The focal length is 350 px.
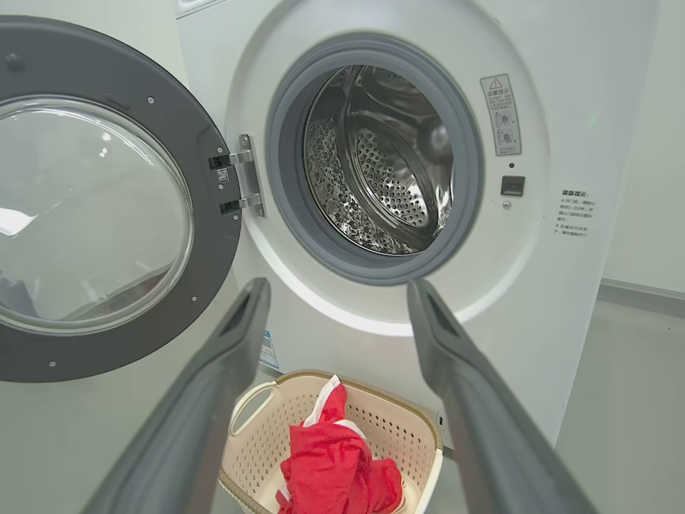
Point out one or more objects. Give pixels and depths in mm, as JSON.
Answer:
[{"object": "warning-triangle sticker", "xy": [501, 114], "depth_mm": 350}]

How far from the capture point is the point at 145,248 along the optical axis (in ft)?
1.49

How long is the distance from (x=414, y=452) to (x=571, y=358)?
0.26 m

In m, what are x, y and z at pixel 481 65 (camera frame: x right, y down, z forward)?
(0.134, -0.186, 0.341)

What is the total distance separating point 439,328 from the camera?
0.285ft

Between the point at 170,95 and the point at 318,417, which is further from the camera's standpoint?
the point at 318,417

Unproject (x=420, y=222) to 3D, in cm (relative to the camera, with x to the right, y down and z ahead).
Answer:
(17.7, -7.8, 80.3)

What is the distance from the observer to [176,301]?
0.51 metres

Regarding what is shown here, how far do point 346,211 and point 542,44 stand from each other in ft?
1.77

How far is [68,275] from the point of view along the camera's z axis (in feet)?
1.27

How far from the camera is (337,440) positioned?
469mm

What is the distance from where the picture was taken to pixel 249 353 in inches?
3.25

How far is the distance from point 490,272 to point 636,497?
1.416 feet

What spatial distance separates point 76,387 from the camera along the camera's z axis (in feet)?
2.54

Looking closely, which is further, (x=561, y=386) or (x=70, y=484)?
(x=70, y=484)

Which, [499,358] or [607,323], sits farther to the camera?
[607,323]

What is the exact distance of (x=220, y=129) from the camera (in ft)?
1.76

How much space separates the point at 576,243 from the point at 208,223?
1.517 ft
